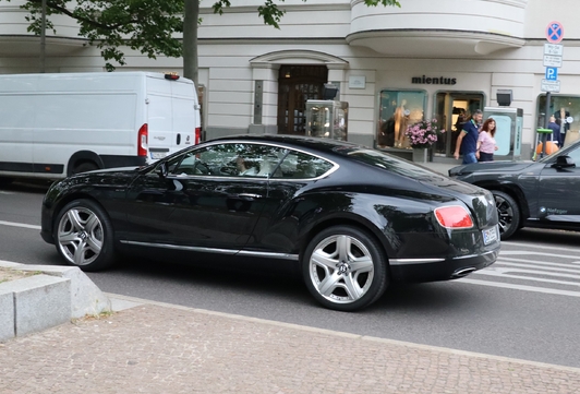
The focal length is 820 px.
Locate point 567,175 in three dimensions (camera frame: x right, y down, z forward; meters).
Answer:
(3.83, -0.30, 11.23)

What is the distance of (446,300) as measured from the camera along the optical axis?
7.49 meters

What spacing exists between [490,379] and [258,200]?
304cm

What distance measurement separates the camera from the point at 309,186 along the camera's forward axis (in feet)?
23.5

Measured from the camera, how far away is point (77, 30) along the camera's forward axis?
29.3m

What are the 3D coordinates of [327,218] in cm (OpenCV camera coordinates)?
(32, 18, 691)

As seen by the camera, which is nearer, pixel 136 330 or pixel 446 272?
pixel 136 330

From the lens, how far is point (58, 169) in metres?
15.4

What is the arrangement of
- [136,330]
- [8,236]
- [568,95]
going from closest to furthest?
[136,330] → [8,236] → [568,95]

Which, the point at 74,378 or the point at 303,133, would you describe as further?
the point at 303,133

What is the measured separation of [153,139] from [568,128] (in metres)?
13.1

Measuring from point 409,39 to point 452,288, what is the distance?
15056 millimetres

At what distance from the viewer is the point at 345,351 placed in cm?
533

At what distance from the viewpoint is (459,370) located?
502 centimetres

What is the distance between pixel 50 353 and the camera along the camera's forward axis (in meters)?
5.07

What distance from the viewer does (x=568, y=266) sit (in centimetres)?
957

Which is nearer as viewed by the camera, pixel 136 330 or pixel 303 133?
pixel 136 330

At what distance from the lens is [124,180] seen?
810 centimetres

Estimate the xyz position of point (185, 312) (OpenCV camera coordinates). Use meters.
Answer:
(-0.79, 0.88, 6.25)

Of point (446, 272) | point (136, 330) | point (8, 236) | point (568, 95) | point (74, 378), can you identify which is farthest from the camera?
point (568, 95)

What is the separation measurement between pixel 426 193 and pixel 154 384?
312cm

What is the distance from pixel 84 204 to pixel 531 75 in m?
17.4

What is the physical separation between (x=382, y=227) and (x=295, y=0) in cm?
1957
